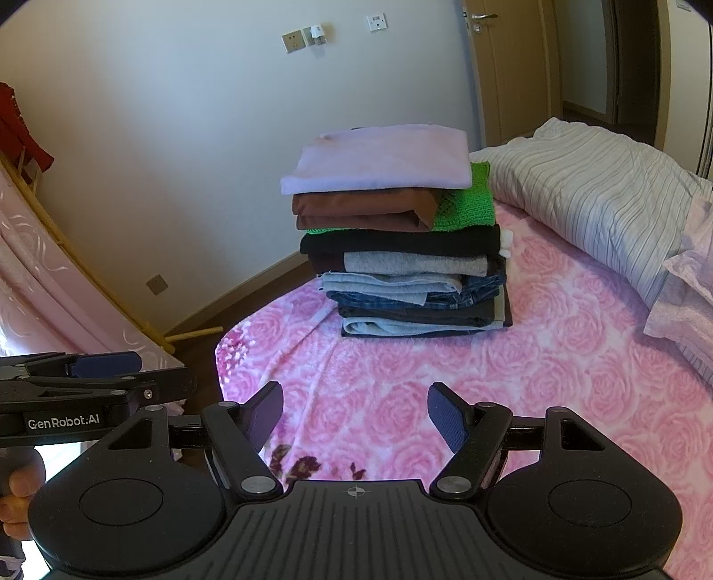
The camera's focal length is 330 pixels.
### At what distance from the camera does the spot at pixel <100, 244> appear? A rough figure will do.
1.13 m.

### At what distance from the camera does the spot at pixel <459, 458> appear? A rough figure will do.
0.06 m.

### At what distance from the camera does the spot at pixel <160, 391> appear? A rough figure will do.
0.13 m.

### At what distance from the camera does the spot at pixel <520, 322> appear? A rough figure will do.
0.57 m.

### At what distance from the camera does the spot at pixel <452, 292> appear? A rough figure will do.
0.49 m.

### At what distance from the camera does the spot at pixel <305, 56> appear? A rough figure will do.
1.14 m.

